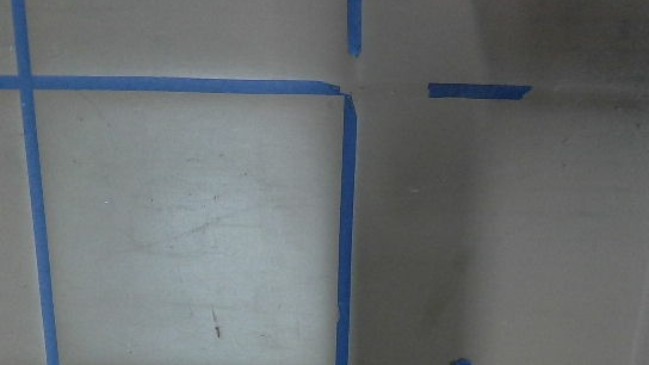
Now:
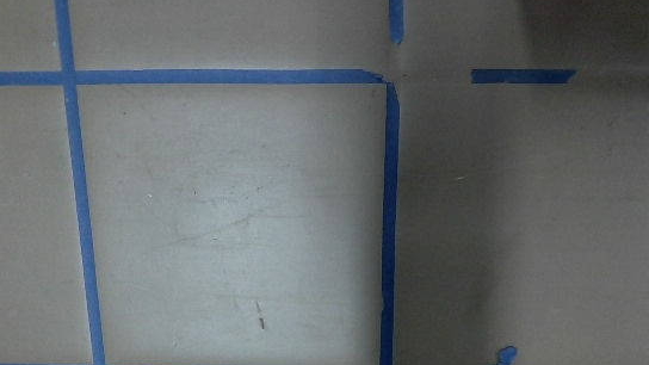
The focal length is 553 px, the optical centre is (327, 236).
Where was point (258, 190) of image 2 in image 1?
[215, 198]
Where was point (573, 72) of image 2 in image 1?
[528, 88]
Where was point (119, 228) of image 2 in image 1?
[75, 234]
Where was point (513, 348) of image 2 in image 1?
[467, 361]
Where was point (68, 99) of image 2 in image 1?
[25, 104]
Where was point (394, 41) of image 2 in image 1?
[351, 53]
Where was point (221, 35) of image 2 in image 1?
[179, 43]
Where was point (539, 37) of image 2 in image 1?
[495, 53]
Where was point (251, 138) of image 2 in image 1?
[208, 147]
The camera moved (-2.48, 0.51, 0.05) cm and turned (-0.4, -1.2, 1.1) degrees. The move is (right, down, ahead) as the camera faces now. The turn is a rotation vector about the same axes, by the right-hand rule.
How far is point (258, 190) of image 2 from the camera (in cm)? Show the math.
Match in image 1: (215, 198)
Lens distortion: small
With the camera's turn undone = (215, 198) rotated by (0.4, 1.2, -1.1) degrees = (226, 196)
Disparity in x = 226 - 258 = -32 px
Pixels from centre = 226 - 327 = -101 px
Depth = (focal length * move right - pixels from centre * move ahead) / disparity = (553 * (-2.48) - (-101) * 0.05) / (-32) = (-1371.44 - (-5.05)) / (-32) = -1366.39 / (-32) = 42.7 cm
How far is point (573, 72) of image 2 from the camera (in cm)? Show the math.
Match in image 1: (528, 88)
Lens distortion: small
With the camera's turn undone = (528, 88) rotated by (0.4, 1.2, -1.1) degrees = (539, 79)
Disparity in x = 539 - 573 = -34 px
Pixels from centre = 539 - 327 = 212 px
Depth = (focal length * move right - pixels from centre * move ahead) / disparity = (553 * (-2.48) - 212 * 0.05) / (-34) = (-1371.44 - 10.6) / (-34) = -1382.04 / (-34) = 40.6 cm
